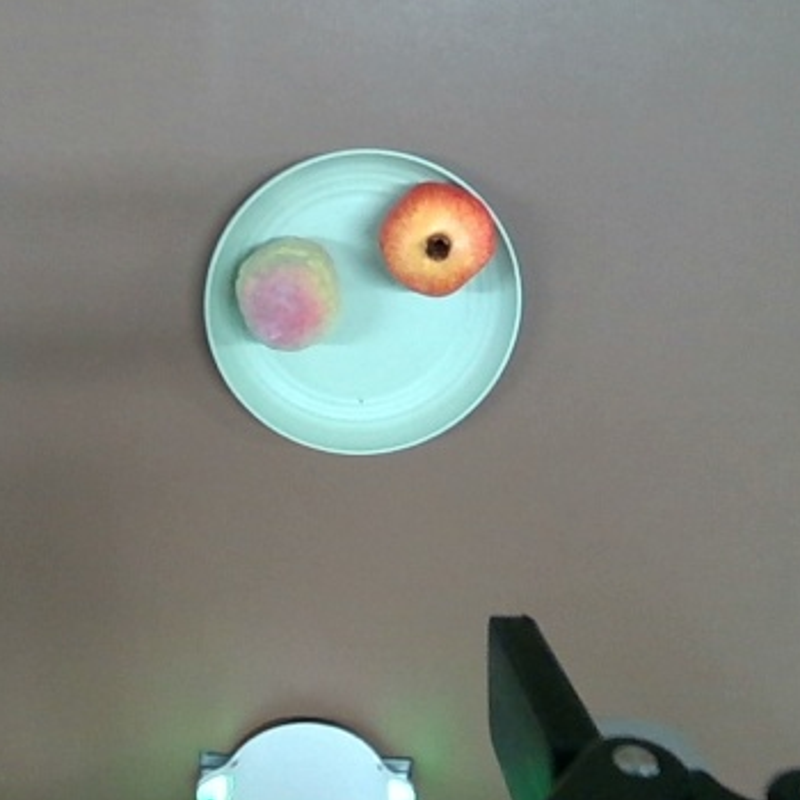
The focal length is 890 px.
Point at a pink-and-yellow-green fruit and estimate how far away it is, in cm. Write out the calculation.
Position in the image: (289, 296)
Endpoints: (271, 240), (306, 347)
Size in pixels = sqrt((306 - 271)^2 + (347 - 240)^2) = 113 px
True size ≈ 7.6 cm
Depth = focal length * true size / size in pixels = 890 * 7.6 / 113 = 59.9 cm
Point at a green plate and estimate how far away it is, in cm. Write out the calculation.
Position in the image: (405, 364)
Endpoints: (254, 193), (473, 411)
Size in pixels = sqrt((473 - 254)^2 + (411 - 193)^2) = 309 px
True size ≈ 22.5 cm
Depth = focal length * true size / size in pixels = 890 * 22.5 / 309 = 64.8 cm
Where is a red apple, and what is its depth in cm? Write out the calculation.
Position in the image: (435, 238)
Endpoints: (396, 277), (477, 196)
Size in pixels = sqrt((477 - 396)^2 + (277 - 196)^2) = 115 px
True size ≈ 7.3 cm
Depth = focal length * true size / size in pixels = 890 * 7.3 / 115 = 56.5 cm
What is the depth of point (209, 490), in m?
0.698
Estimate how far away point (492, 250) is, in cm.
57.1
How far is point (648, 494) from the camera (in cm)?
69.7
